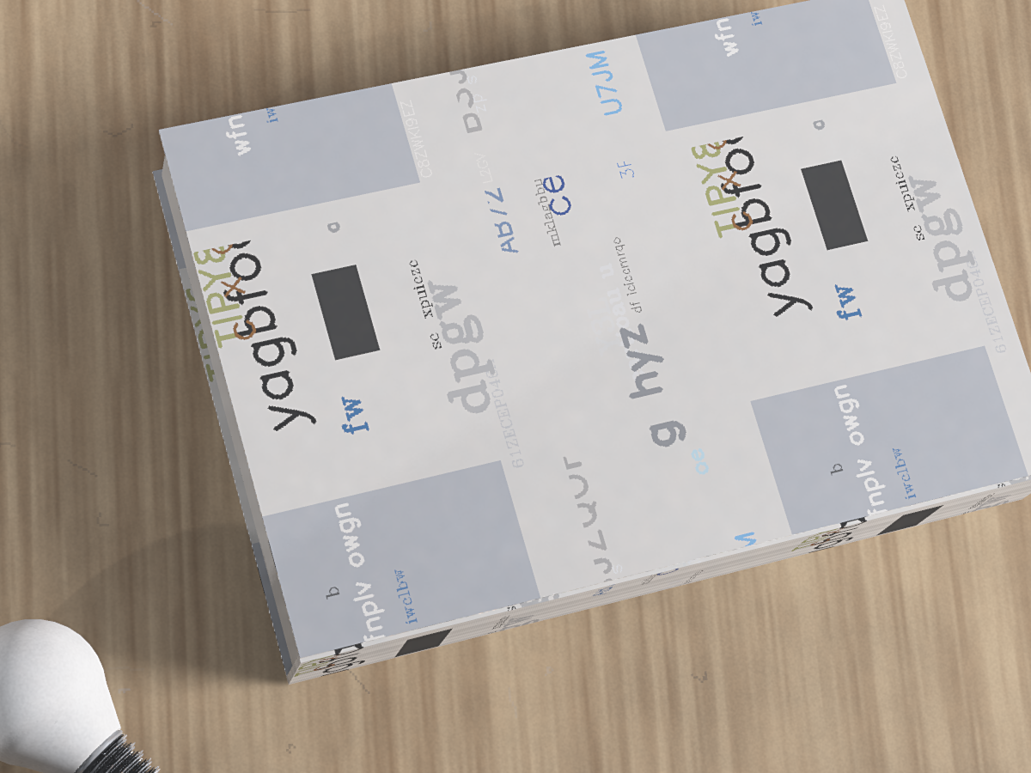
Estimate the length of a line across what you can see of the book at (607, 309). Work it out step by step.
Real size ≈ 20.3 cm
Opposite edges: (215, 409), (977, 216)
Apparent size = √((977 - 215)² + (409 - 216)²) = 786 px
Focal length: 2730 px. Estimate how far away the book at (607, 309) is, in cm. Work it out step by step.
Distance = focal length × real size / apparent size = 2730 × 20.3 / 786 = 70.5 cm
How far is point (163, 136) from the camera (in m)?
0.676
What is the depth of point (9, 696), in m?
0.627
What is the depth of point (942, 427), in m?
0.692
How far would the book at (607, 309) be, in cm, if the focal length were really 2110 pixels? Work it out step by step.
Distance = focal length × real size / apparent size = 2110 × 20.3 / 786 = 54.5 cm
